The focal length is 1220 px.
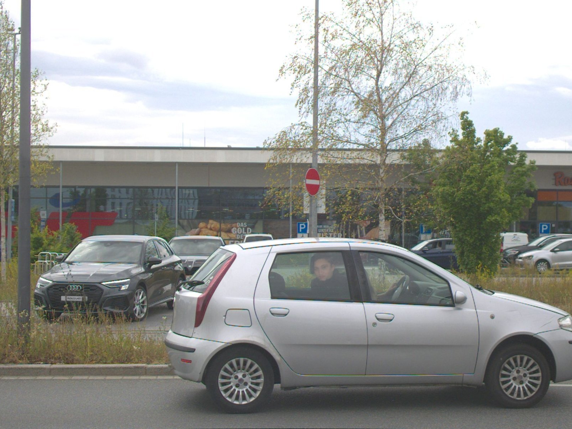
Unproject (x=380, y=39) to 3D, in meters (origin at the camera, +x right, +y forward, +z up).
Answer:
(2.20, 28.58, 4.07)

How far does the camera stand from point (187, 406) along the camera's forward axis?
33.5ft

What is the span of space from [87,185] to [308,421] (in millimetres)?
63228

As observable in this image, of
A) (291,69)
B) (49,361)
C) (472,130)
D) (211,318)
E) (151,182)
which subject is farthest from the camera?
(151,182)

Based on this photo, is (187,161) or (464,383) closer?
(464,383)

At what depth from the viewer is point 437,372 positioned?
1051 centimetres

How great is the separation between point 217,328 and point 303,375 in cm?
84

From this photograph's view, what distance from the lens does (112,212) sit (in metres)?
72.4

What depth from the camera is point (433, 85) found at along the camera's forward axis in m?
28.7

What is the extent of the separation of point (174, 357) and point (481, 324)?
265 cm

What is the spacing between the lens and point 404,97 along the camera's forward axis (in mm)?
26927

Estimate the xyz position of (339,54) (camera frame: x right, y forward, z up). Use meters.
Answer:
(1.25, 28.83, 3.75)

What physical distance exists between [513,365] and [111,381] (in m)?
4.04

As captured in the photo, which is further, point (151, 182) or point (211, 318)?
point (151, 182)

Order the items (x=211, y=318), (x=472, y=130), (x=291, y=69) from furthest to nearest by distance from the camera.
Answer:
(x=472, y=130)
(x=291, y=69)
(x=211, y=318)

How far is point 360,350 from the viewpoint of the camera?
10.4 meters

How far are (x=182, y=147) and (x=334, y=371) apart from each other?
5827 centimetres

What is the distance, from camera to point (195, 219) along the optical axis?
72.7 m

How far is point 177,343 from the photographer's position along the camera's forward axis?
10190mm

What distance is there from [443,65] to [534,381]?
702 inches

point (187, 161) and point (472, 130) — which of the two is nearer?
point (472, 130)

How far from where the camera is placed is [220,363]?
10.2 m

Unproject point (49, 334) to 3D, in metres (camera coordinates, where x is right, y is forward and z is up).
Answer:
(-2.58, 13.34, -1.30)
